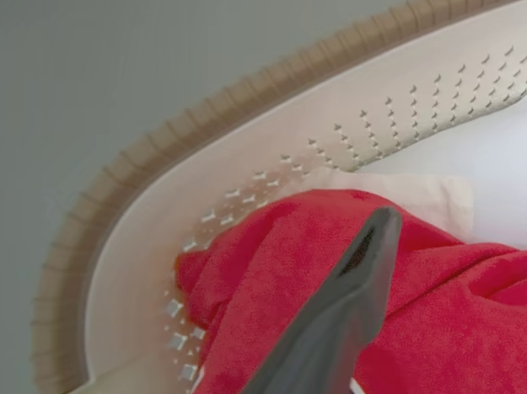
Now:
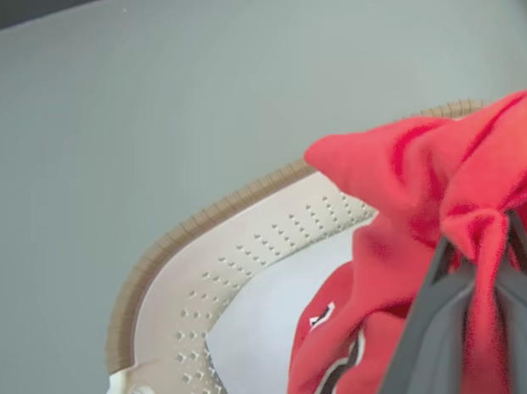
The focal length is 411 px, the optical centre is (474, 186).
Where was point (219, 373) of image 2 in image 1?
hidden
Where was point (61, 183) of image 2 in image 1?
[20, 64]
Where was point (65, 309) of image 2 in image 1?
[40, 237]
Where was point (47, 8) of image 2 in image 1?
out of view
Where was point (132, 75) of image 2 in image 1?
out of view
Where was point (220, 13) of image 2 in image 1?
out of view
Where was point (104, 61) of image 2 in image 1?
out of view
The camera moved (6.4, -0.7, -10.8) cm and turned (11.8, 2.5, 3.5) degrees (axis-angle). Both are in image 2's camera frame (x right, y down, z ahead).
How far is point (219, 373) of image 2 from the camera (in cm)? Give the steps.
Same point in image 1: hidden, so can't triangulate
Estimated depth ~ 29.4 cm
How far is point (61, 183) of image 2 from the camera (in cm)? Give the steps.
Same point in image 1: (20, 64)
Lens distortion: too large to triangulate
Estimated depth ~ 35.3 cm
